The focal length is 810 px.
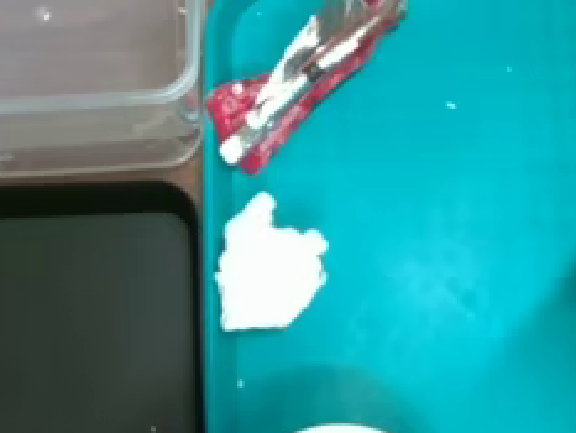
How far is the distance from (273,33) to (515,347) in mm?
240

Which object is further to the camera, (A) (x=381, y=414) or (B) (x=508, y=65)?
(B) (x=508, y=65)

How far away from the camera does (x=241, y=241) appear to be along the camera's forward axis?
45.0 centimetres

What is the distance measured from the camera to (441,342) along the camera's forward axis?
465 mm

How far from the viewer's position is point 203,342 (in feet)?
1.512

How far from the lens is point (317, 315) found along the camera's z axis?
0.471 meters

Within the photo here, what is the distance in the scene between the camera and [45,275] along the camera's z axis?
480mm

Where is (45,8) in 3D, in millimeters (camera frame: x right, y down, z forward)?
(-138, -121, 510)

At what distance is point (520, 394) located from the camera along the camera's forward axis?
0.458 meters

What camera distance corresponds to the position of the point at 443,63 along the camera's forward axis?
49.8 centimetres

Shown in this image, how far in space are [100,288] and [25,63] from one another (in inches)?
5.47

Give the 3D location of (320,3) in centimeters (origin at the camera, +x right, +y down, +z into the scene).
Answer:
(2.2, -13.1, 50.7)

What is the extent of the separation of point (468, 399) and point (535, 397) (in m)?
0.041

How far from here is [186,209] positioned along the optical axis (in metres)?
0.481

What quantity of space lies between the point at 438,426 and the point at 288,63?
223 mm

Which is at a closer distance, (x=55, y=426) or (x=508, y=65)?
(x=55, y=426)

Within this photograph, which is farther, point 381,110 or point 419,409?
point 381,110

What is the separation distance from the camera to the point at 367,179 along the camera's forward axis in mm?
485

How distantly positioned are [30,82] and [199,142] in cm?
10.3

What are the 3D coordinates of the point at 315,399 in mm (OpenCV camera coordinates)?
(17, 105, 461)

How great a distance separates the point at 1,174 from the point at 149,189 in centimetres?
7.9
